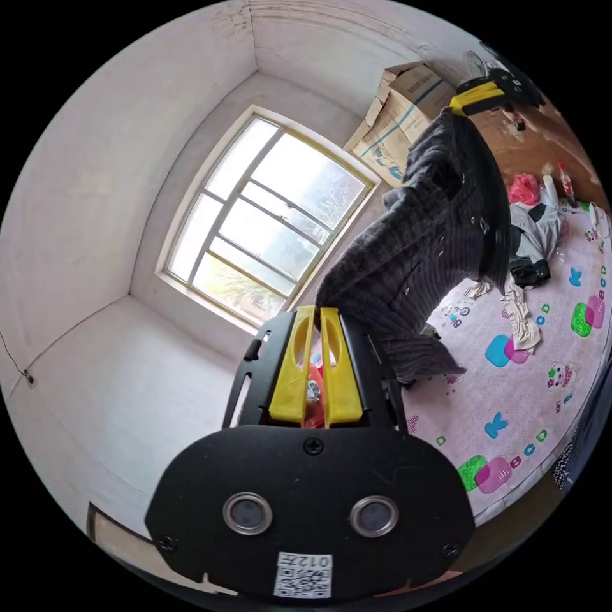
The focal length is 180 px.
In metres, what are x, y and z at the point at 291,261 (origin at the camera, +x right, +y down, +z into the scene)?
(-0.251, -0.642, 2.310)

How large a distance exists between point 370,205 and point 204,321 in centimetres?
265.3

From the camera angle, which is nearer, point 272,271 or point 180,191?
point 180,191

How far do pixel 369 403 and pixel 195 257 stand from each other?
8.983 feet

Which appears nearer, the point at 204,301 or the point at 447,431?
the point at 447,431

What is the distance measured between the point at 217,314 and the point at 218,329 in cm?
24.8

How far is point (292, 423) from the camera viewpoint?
0.061m

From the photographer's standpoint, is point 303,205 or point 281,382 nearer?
point 281,382

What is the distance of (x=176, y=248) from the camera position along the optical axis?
6.623ft

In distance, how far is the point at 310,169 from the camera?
179.7cm

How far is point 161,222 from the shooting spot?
1.567 metres

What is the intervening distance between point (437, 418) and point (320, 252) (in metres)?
2.048

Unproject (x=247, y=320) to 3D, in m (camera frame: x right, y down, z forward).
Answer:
(-0.939, 0.147, 2.581)

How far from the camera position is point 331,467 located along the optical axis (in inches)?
1.61

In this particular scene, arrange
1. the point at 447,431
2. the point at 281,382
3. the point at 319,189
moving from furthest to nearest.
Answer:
1. the point at 319,189
2. the point at 447,431
3. the point at 281,382

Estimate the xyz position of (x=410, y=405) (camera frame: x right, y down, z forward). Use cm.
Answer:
(52.1, 49.4, 77.9)

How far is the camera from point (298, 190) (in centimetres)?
190.9

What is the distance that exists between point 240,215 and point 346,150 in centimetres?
147.3

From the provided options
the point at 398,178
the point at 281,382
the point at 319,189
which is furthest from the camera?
the point at 319,189

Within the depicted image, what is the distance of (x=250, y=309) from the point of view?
8.479ft

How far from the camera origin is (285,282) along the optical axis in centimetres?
243.6

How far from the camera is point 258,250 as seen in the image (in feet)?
7.239
